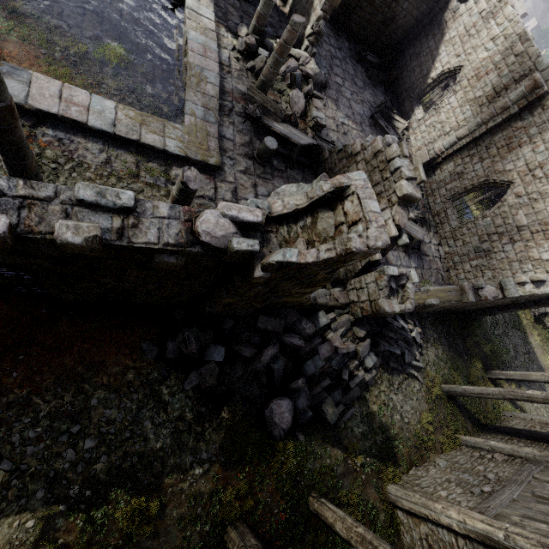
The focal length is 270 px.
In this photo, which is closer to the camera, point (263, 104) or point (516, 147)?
point (263, 104)

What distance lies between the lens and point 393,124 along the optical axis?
18.2m

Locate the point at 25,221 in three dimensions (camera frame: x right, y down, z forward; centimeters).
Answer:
(-270, -57, 298)

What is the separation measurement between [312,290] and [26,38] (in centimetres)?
1135

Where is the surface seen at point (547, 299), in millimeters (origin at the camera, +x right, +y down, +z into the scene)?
(12465, 1155, 12523)

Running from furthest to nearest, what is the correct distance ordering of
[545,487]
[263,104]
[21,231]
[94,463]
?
[263,104] > [545,487] > [94,463] > [21,231]

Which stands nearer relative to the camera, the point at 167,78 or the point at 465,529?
the point at 465,529

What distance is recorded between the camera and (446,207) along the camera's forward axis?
55.2 ft

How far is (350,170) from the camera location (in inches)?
424

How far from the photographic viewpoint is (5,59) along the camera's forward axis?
7699 mm

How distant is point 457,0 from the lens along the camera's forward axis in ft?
57.9

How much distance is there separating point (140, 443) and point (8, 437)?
2.32 meters

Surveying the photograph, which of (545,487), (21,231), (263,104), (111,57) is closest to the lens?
(21,231)

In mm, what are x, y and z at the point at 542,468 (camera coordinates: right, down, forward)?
(8751, 6343, 8961)

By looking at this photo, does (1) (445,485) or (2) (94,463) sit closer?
(2) (94,463)

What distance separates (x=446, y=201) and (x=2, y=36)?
20.6 metres

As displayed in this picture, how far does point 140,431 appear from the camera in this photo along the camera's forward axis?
242 inches

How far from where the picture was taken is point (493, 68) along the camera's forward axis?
15.2m

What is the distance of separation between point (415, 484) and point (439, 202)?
1521 cm

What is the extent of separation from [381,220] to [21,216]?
430cm

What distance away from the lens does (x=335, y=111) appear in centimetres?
1557

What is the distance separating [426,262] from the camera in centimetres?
1544

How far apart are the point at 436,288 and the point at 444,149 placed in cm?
1035
